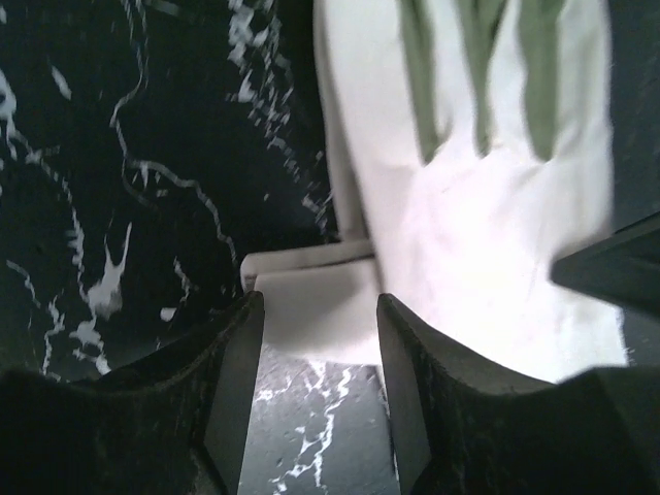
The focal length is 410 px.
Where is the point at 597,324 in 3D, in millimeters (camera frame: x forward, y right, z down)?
(223, 154, 41)

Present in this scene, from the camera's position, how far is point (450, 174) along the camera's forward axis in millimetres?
179

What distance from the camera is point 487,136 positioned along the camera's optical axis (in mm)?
182

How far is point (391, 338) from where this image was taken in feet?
0.39

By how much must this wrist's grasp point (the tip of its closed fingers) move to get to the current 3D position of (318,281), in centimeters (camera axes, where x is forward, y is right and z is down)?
(1.4, -0.1, -0.7)

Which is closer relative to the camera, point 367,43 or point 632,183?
point 367,43

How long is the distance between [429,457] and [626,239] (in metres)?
0.16

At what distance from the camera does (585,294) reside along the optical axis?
0.20 meters

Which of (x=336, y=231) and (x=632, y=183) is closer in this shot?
(x=336, y=231)

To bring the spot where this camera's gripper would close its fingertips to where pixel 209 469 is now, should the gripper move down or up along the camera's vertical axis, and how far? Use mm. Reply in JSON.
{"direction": "down", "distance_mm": 26}

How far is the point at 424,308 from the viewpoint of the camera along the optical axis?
18.4 centimetres

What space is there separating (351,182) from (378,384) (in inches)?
4.00

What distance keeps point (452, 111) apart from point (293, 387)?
142 mm

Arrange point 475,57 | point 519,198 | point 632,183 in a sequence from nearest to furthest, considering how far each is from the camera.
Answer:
point 475,57 < point 519,198 < point 632,183

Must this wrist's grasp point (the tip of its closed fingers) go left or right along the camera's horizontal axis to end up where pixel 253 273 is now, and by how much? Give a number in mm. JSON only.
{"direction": "left", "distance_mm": 27}

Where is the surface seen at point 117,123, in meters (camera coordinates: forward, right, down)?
(0.154, -0.079, -0.049)

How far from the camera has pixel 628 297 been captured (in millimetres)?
183

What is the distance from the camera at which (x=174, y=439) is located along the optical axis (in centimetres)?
6.3

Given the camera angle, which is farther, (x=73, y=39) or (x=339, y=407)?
(x=339, y=407)

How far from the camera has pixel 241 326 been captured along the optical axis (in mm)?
110

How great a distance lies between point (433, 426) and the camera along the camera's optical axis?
74 millimetres

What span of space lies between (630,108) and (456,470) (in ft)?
0.84

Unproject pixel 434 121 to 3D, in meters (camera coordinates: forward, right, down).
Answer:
(0.167, 0.047, -0.054)

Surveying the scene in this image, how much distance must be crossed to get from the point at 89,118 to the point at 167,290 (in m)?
0.07

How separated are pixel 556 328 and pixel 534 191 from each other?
7.7cm

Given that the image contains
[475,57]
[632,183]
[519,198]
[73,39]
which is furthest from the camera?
[632,183]

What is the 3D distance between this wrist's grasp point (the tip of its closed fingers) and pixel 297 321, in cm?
1.9
